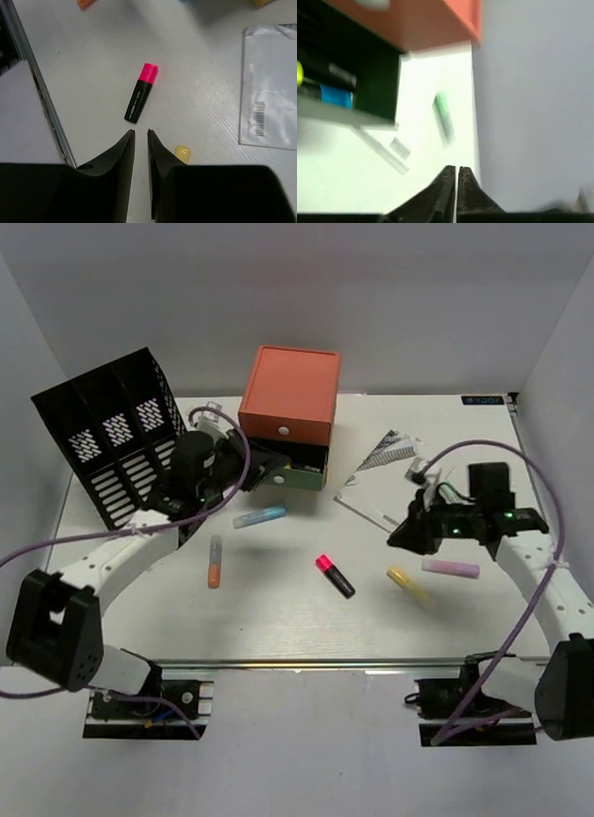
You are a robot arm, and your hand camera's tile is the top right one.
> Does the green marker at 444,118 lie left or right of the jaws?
left
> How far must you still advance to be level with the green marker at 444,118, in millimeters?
326
